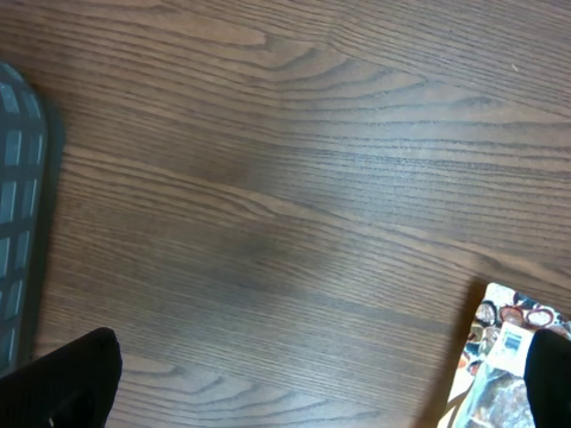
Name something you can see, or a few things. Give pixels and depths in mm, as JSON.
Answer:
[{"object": "pouch", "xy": [500, 356], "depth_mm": 324}]

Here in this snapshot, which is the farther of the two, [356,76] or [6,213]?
[356,76]

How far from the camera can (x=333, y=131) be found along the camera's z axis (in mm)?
310

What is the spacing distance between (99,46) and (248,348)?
27.4 cm

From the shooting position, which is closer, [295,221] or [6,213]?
[6,213]

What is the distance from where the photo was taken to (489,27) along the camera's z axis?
0.293 m

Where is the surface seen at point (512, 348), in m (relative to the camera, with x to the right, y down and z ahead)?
(0.199, 0.119, 0.322)

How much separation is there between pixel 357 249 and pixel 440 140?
11.2 centimetres

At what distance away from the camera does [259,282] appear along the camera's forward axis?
32.9cm

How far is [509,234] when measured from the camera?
31.1cm

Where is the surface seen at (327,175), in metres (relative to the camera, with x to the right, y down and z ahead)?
(0.035, -0.031, 0.315)

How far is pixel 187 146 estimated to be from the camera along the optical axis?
31.9 cm

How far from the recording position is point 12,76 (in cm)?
26.6

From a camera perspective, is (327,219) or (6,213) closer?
(6,213)

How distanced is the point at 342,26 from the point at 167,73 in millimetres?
143

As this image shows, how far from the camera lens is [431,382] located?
1.085ft

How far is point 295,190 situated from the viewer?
0.318m

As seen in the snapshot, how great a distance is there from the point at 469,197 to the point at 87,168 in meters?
0.315
